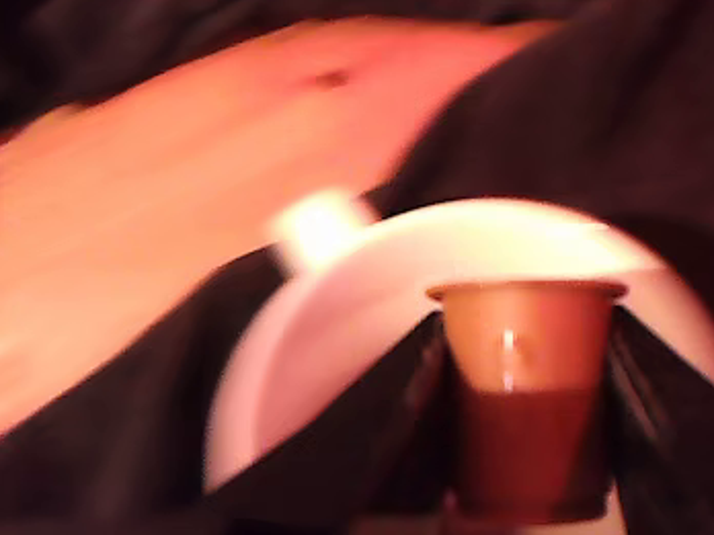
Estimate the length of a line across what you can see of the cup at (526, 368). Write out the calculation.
Actual span ≈ 2.7 cm
Edge pixels: (526, 279), (526, 523)
Span in the image = 523 - 279 = 244 px
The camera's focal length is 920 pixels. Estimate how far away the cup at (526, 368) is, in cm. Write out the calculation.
Distance = focal length · actual span / span in the image = 920 · 2.7 / 244 = 10.2 cm
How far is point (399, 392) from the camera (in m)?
0.101
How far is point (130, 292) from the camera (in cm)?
25.1
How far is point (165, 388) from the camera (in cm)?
22.0
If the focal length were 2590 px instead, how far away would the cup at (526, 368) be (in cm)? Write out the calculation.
Distance = focal length · actual span / span in the image = 2590 · 2.7 / 244 = 28.7 cm
